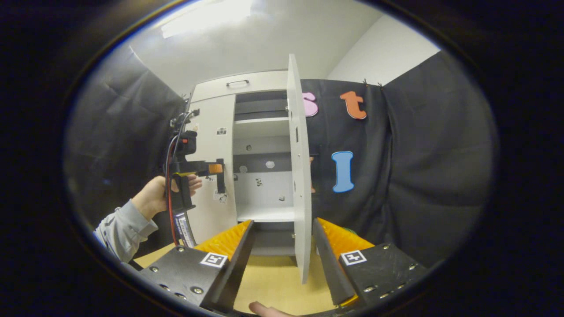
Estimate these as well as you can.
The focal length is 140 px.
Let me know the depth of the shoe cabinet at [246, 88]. around 56.6cm
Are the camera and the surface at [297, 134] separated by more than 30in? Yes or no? no
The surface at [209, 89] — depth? around 55.8cm
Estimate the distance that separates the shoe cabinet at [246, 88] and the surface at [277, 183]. around 60.9cm
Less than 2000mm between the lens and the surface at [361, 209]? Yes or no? yes
